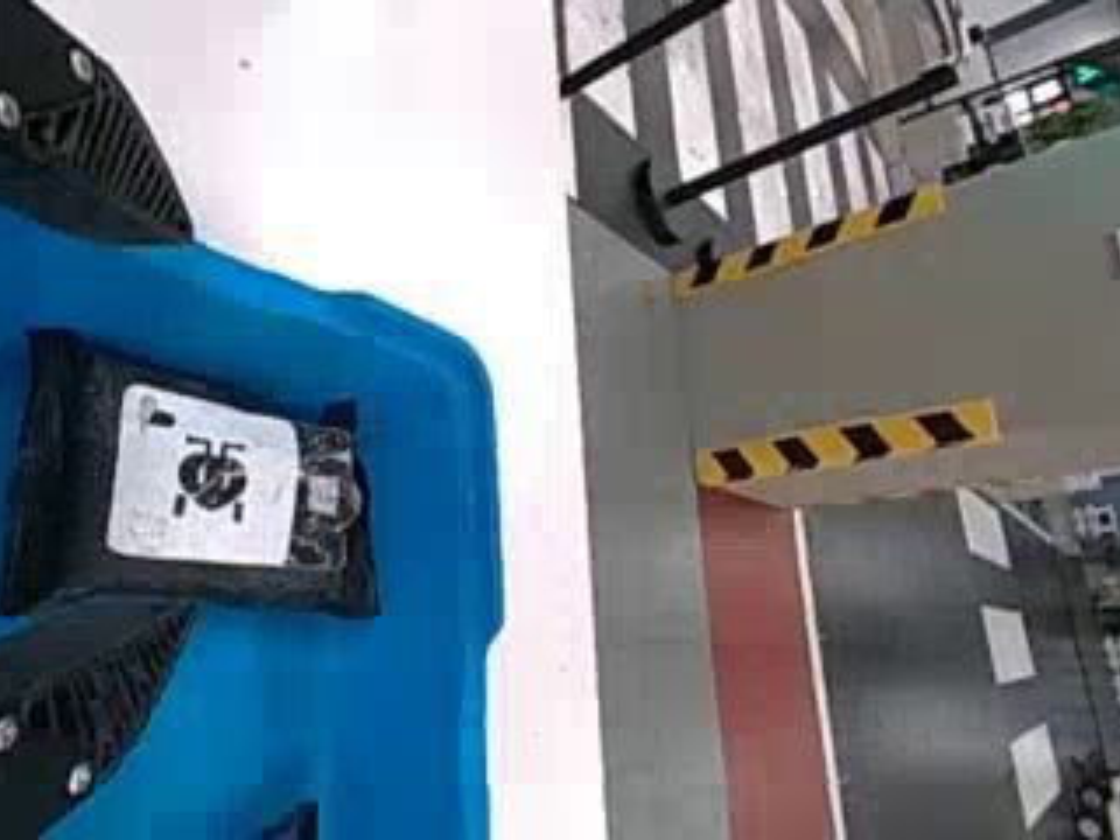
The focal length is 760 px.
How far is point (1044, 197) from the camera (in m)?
1.88
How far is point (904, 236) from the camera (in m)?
2.08
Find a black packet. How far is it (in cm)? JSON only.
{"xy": [190, 498], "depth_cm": 25.2}
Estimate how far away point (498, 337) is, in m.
0.47
